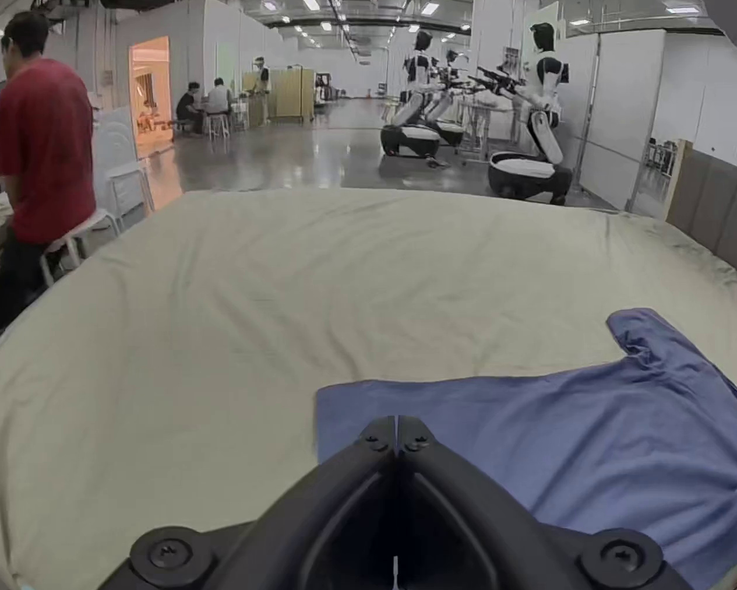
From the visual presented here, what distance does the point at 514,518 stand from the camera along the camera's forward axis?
6.1 cm

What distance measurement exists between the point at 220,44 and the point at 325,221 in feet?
24.27

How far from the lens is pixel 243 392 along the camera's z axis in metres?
0.37

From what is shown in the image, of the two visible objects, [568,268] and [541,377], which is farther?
[568,268]

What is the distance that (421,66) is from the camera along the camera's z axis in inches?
123.98

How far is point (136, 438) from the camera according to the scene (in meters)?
0.30

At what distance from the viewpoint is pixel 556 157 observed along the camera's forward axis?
238.3cm

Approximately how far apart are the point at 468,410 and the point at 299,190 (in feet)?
2.93

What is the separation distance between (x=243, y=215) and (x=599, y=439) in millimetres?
913

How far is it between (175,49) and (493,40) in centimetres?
631.9

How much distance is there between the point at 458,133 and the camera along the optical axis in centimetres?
458.3

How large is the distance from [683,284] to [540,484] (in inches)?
29.63

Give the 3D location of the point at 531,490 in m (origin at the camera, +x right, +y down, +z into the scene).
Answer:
(0.153, 0.194, 0.261)

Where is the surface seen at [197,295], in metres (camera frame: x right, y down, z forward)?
(-0.299, 0.004, 0.534)

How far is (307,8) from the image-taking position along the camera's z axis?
5522 millimetres

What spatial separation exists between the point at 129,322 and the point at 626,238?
1.28 metres

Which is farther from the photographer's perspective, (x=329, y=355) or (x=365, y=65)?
(x=365, y=65)

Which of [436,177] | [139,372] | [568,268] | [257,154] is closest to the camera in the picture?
[139,372]

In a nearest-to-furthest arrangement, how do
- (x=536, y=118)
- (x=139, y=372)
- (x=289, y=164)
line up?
1. (x=139, y=372)
2. (x=536, y=118)
3. (x=289, y=164)

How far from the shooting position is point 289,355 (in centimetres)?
42.5

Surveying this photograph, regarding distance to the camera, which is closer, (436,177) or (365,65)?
(436,177)

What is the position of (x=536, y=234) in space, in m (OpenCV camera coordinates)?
(0.446, -0.159, 0.797)

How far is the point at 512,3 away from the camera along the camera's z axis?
3971 mm
